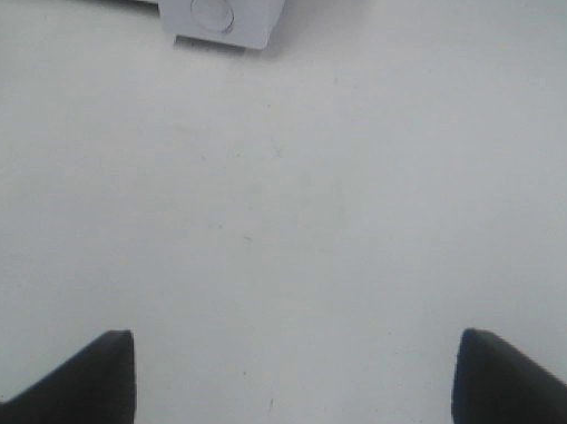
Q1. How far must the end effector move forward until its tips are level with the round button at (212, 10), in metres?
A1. roughly 0.392 metres

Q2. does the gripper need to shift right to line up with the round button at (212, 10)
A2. no

